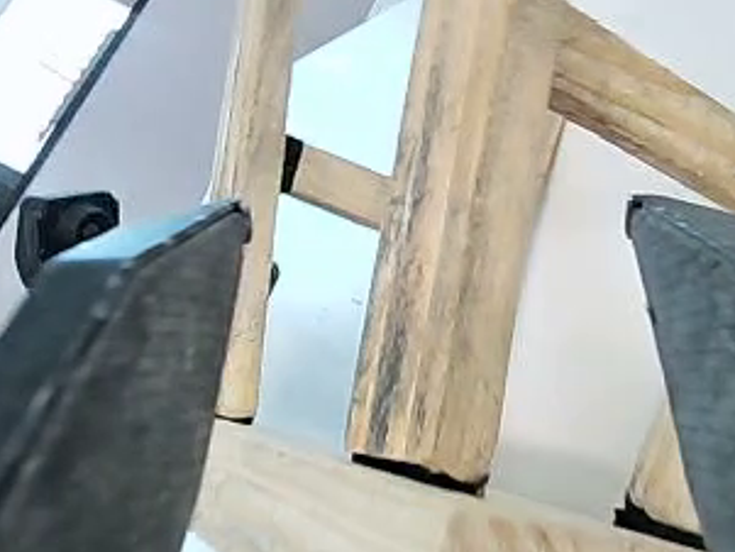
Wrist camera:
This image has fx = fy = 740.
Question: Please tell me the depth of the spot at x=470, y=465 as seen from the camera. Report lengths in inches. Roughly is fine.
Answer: 5 inches

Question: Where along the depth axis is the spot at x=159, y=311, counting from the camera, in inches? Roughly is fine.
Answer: 3 inches

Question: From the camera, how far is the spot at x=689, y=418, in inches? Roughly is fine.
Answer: 3 inches

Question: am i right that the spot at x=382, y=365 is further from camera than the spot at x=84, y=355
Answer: yes

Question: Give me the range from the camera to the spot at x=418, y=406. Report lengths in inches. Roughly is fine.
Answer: 5 inches

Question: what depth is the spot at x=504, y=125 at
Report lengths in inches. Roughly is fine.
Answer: 5 inches

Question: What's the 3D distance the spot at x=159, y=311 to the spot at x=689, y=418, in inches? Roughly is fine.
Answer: 2 inches

